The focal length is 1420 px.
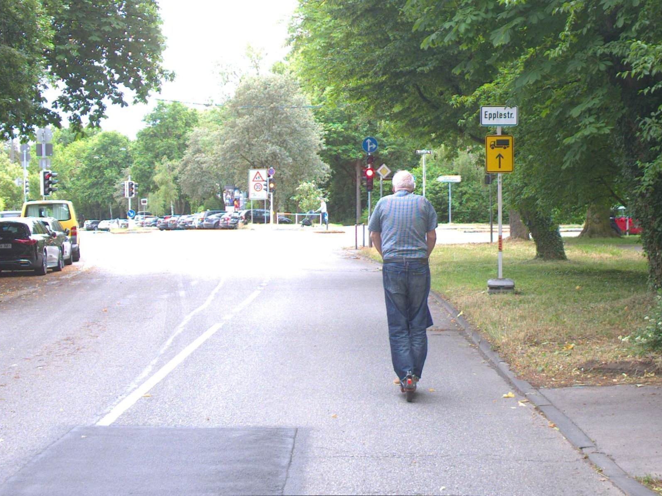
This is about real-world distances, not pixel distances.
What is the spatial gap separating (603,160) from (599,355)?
32.8 feet

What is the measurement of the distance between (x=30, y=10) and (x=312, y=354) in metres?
11.5

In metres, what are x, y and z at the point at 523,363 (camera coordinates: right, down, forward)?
(1.93, 1.16, 14.25)

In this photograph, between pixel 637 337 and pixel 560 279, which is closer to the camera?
pixel 637 337

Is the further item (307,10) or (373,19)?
(307,10)

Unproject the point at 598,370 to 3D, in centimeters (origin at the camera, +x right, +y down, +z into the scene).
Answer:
(243, 110, 1286)

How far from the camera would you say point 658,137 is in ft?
58.3

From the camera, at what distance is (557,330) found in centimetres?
1576

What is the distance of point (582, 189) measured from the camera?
23586 mm

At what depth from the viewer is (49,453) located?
9221 millimetres

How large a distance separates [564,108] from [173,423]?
1324 centimetres

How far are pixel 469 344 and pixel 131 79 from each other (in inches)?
702

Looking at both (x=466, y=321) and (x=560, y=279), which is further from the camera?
(x=560, y=279)

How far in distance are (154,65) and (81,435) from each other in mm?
26362

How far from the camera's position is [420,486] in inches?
319

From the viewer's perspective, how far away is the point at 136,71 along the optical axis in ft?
123

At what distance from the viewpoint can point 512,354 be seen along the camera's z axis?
48.5 ft

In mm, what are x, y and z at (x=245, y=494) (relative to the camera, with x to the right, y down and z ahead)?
(-471, 1350, 7794)

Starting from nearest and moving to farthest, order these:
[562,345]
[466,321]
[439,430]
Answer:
[439,430]
[562,345]
[466,321]

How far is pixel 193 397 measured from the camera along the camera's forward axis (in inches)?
471

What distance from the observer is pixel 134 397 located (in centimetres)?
1195

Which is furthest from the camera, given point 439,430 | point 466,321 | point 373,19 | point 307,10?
point 307,10

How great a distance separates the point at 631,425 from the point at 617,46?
328 inches
